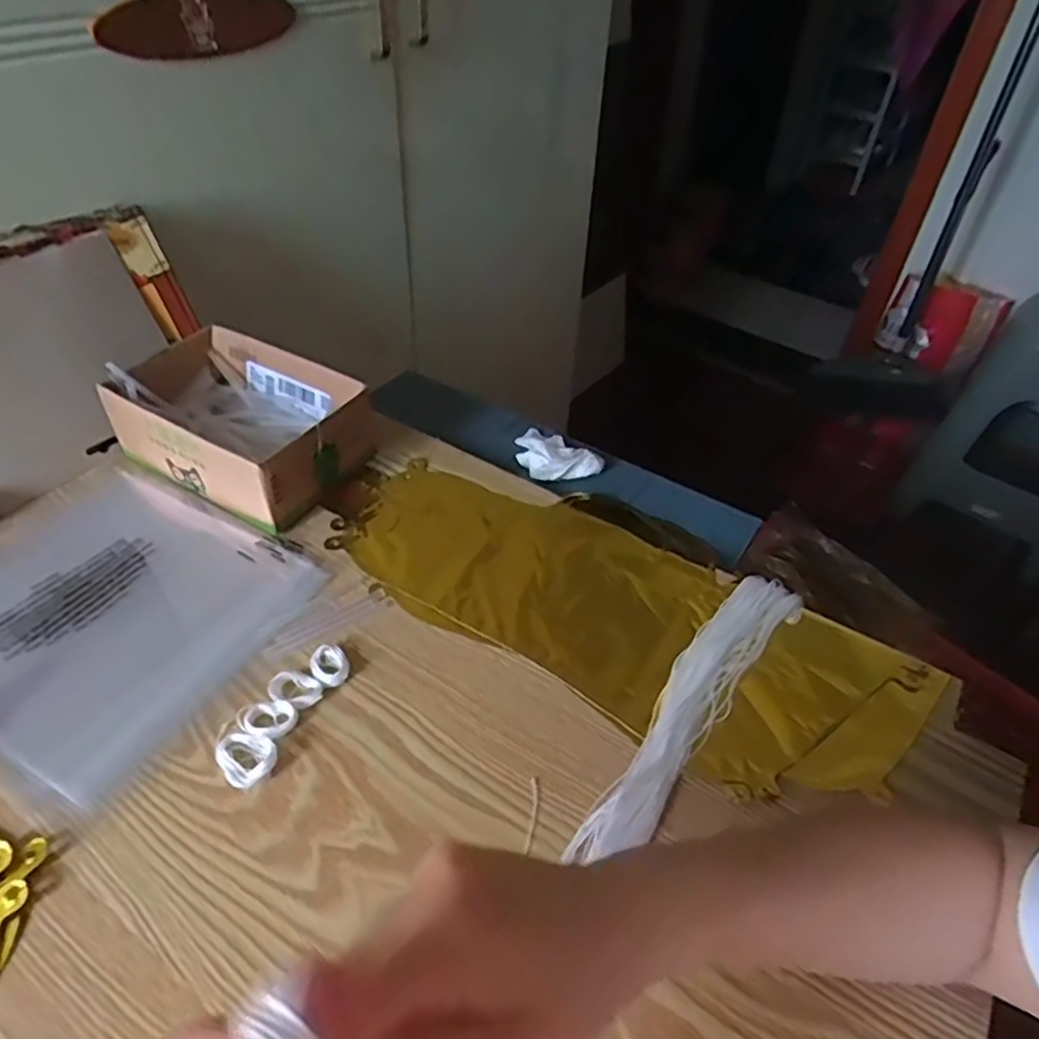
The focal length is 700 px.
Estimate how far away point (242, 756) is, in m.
0.400
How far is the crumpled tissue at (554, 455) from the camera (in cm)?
62.8
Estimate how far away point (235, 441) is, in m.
0.544
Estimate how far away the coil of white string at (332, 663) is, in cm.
44.8
